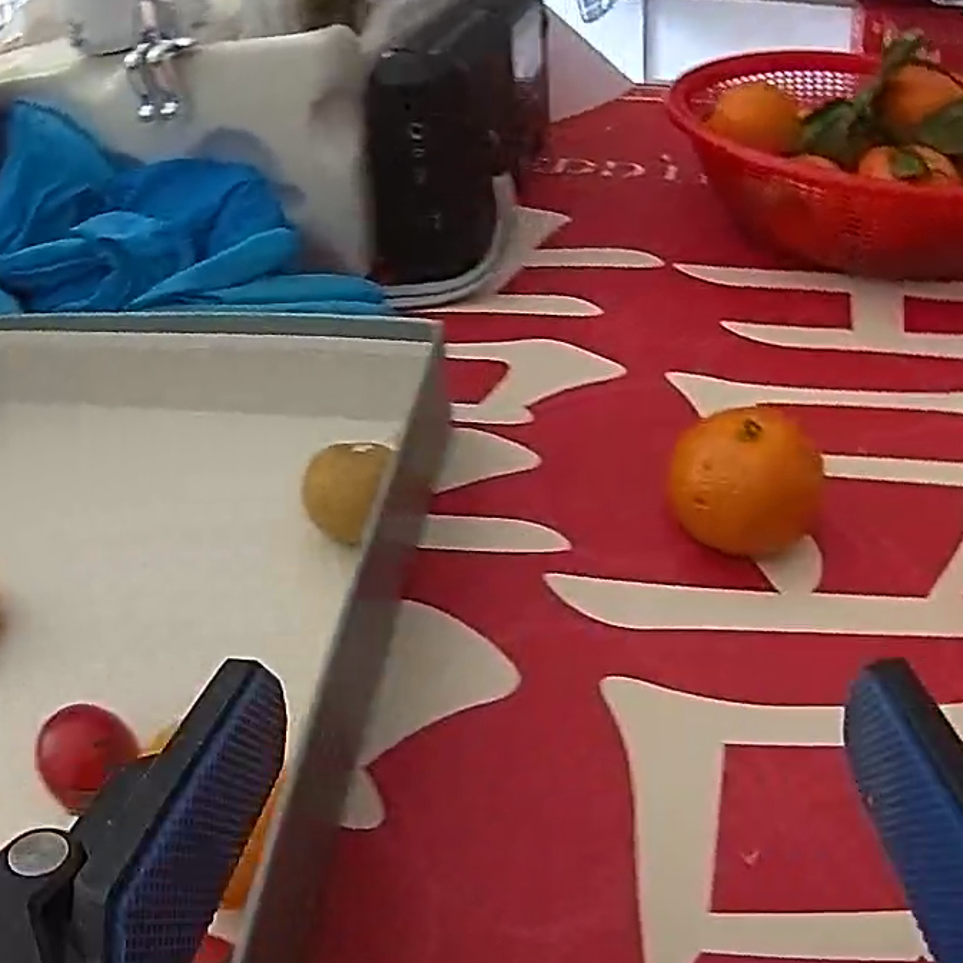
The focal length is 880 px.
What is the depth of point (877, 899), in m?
0.143
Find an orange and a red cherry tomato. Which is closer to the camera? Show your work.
Orange: pixel (746, 470), depth ≈ 19.7 cm
Red cherry tomato: pixel (79, 749), depth ≈ 14.7 cm
Depths: 14.7 < 19.7
Answer: red cherry tomato
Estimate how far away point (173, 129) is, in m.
0.281
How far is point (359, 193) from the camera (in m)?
0.294
